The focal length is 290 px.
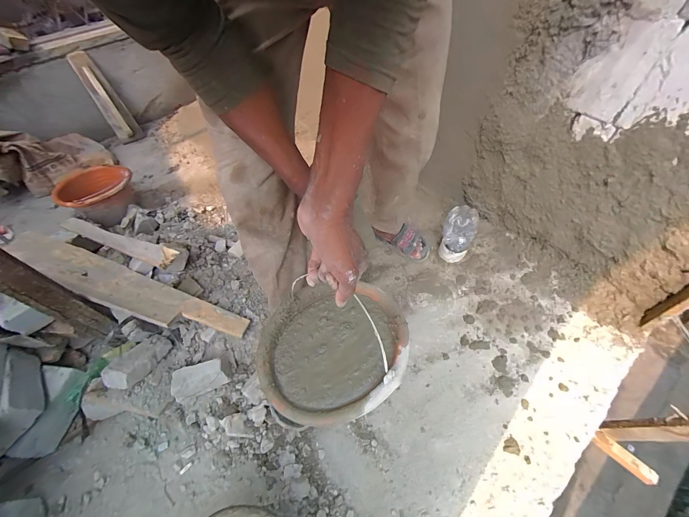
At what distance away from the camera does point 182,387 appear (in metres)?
0.705

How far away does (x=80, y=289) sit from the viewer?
2.513 feet

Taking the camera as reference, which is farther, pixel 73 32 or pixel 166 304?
pixel 73 32

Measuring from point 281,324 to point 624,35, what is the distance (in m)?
0.904

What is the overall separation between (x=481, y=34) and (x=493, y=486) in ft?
3.640

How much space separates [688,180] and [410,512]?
0.961 metres

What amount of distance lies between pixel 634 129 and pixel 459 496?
928mm

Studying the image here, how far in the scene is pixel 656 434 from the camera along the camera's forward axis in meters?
0.932

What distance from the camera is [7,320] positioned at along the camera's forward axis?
767mm

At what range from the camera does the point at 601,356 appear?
82.8 cm

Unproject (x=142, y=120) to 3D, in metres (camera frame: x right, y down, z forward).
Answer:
(-1.134, -0.775, 1.651)

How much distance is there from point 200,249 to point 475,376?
0.959 metres

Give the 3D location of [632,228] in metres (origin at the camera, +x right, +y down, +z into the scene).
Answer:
(0.767, -0.079, 0.783)

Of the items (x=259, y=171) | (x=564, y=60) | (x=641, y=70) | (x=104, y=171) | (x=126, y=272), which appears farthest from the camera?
(x=104, y=171)

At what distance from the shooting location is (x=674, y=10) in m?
0.546

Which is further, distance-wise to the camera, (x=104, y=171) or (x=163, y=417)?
(x=104, y=171)

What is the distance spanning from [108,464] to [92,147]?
1555mm

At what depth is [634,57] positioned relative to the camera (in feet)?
2.022

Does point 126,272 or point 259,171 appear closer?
point 259,171

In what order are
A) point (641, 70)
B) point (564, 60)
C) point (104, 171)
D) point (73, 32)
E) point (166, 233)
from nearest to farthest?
point (641, 70)
point (564, 60)
point (166, 233)
point (104, 171)
point (73, 32)

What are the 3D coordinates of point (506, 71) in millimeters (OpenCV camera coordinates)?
(433, -498, 783)

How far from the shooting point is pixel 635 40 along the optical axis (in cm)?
60.1

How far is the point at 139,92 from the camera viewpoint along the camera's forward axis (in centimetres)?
160.5
